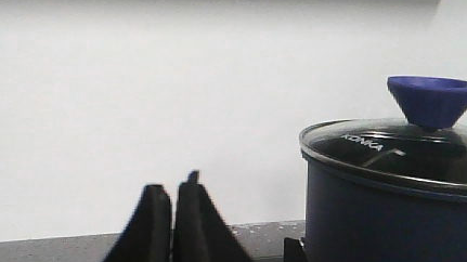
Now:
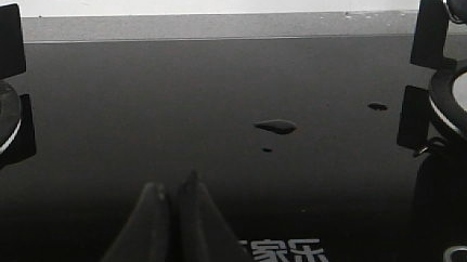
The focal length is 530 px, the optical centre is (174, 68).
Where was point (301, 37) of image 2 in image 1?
hidden
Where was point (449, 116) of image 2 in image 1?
out of view
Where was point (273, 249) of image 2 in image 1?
out of view
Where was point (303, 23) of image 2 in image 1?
hidden
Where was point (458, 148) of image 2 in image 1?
out of view
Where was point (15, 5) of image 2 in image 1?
out of view
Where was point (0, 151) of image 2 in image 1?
out of view
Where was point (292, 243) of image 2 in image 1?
out of view
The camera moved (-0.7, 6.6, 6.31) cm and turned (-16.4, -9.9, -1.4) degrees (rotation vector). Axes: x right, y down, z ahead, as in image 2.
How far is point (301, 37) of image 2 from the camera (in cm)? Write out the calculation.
In image 1: hidden, so can't triangulate
Depth by eye ≈ 49.3 cm
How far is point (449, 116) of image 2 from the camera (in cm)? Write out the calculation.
In image 1: out of view, so can't triangulate
Depth by eye ≈ 32.1 cm
